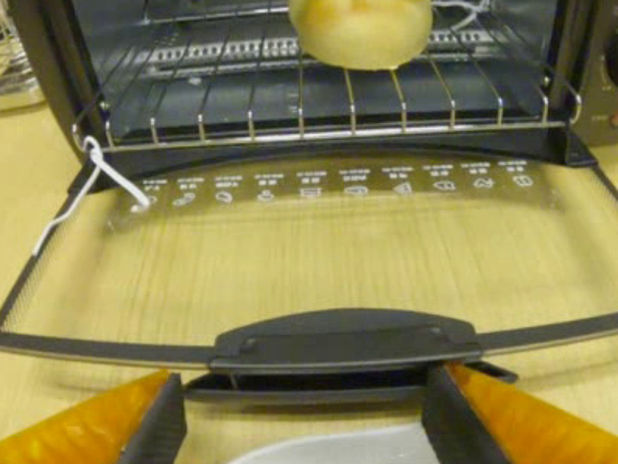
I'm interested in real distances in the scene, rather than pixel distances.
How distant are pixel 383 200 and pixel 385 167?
30mm

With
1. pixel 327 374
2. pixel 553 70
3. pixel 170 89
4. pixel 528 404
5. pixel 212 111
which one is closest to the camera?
pixel 528 404

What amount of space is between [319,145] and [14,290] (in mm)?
156

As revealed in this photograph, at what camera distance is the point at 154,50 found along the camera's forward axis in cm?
29.8

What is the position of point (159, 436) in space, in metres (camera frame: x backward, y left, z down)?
(-0.121, 0.039, 0.063)

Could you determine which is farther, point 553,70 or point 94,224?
point 94,224

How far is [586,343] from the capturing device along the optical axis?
18.6 cm

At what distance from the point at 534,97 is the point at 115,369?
25.3 centimetres

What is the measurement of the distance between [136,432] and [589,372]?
16.6cm

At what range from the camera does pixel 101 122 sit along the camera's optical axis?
0.24 metres

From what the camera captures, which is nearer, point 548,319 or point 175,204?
point 548,319

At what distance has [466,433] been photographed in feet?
0.36

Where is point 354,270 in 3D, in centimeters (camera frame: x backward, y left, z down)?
(-22.5, -2.0, 2.0)

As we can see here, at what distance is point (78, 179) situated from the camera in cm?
22.4

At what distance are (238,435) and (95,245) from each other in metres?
0.14

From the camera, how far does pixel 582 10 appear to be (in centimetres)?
18.9

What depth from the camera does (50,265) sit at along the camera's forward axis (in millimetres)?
237

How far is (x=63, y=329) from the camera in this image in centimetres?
21.0

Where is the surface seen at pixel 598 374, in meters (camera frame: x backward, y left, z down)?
(-0.174, -0.116, 0.068)

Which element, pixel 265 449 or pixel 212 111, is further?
pixel 212 111

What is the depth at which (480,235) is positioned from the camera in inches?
9.22

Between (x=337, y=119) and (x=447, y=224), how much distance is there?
0.08 m

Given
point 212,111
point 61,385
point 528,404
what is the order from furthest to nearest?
1. point 212,111
2. point 61,385
3. point 528,404
